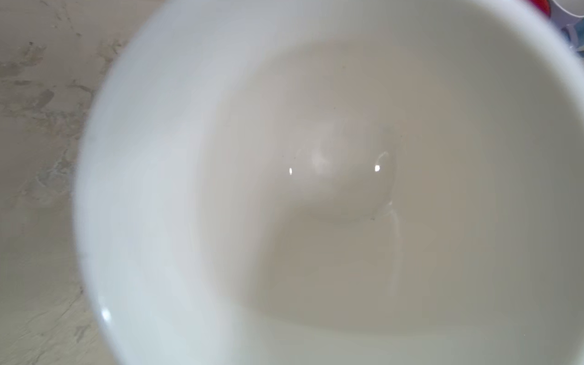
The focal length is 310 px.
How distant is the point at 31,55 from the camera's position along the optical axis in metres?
0.304

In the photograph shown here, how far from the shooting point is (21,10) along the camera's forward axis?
1.035 feet

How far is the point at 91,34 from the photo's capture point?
0.322 metres

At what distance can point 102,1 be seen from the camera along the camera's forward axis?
336 mm

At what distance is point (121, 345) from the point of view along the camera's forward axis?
0.059 metres

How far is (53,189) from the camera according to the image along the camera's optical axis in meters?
0.273

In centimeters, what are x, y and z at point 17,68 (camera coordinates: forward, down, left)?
(29.8, -9.4, 24.2)

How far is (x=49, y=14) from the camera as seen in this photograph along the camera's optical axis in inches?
12.60

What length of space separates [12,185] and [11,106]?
67 mm

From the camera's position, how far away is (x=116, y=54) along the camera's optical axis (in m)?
0.321

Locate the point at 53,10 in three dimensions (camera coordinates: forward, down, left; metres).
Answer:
(0.322, -0.154, 0.228)

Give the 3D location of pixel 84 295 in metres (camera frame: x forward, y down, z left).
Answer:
(0.254, 0.084, 0.162)

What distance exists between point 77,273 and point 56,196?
0.064m

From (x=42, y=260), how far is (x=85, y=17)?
22.1cm

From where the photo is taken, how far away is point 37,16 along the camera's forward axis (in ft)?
1.039
